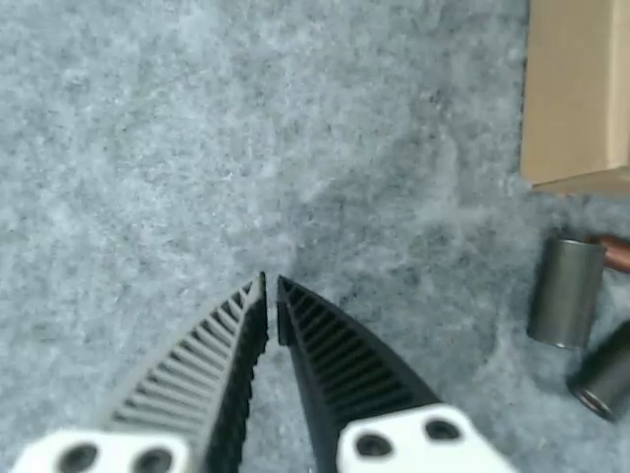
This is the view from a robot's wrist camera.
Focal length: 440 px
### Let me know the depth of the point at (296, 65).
14.0 cm

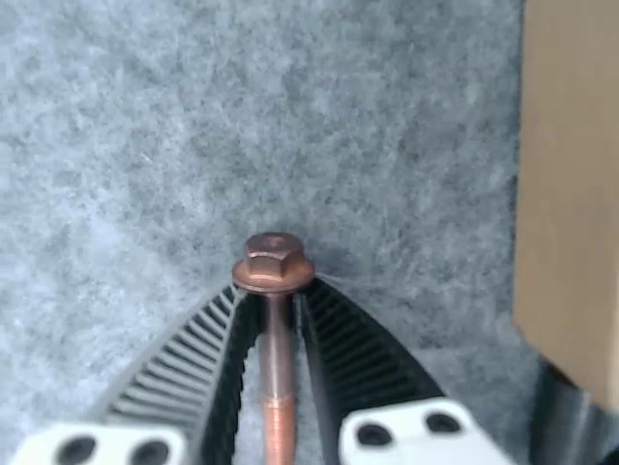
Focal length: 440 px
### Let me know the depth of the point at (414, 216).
12.3 cm

